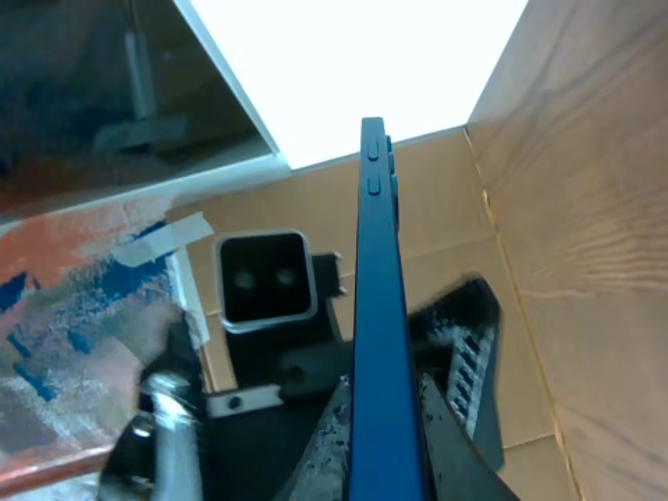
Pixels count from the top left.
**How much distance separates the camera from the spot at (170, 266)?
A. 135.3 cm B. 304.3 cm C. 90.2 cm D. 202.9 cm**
C.

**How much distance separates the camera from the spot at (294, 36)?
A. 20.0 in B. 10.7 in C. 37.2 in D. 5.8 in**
A.

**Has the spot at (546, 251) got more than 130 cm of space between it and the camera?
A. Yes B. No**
B.

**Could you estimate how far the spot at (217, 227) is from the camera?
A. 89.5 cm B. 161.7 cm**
A.

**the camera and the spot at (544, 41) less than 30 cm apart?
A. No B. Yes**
A.

